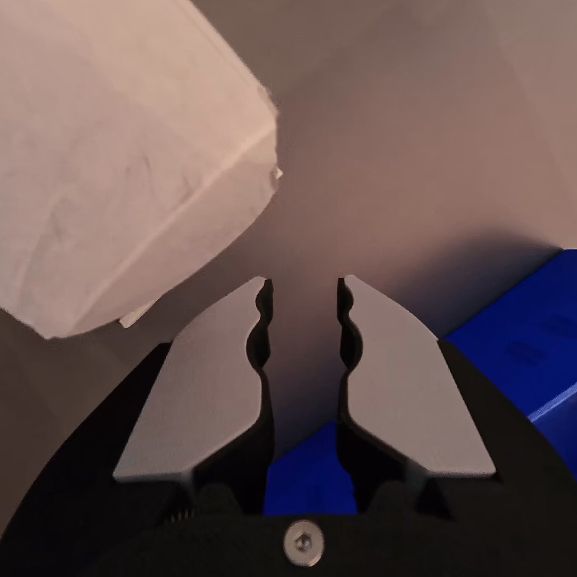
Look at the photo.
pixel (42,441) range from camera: 23.6 centimeters
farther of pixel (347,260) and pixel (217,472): pixel (347,260)
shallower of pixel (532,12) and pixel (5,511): pixel (532,12)
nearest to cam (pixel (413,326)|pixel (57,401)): pixel (413,326)
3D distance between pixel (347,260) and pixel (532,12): 17.4 centimeters
